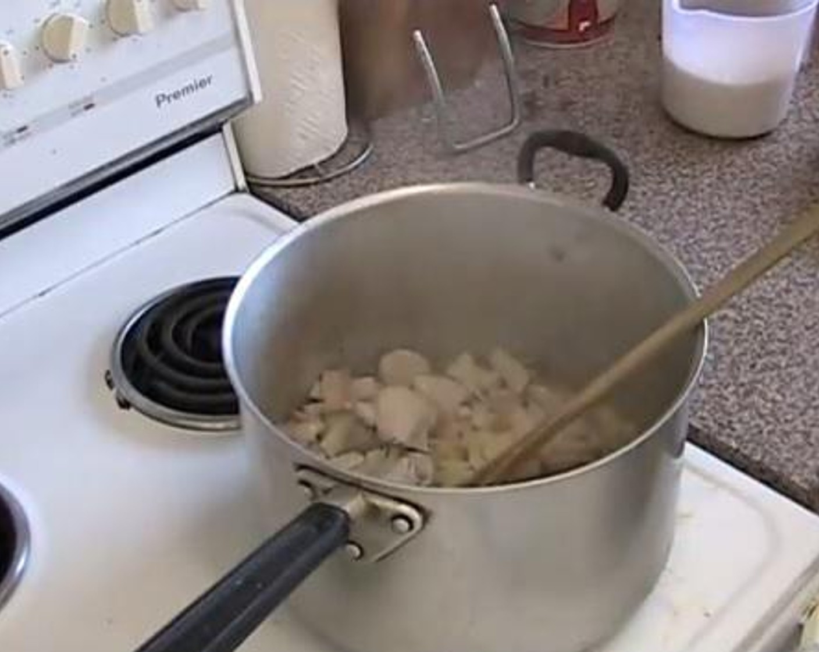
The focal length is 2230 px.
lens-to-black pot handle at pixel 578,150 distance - 154cm
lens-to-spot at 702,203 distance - 166cm
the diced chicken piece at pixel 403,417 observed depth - 142cm
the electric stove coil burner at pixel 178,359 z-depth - 152cm
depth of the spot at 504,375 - 150cm
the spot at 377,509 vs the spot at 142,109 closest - The spot at 377,509
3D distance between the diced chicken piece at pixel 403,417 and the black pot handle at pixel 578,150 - 25cm
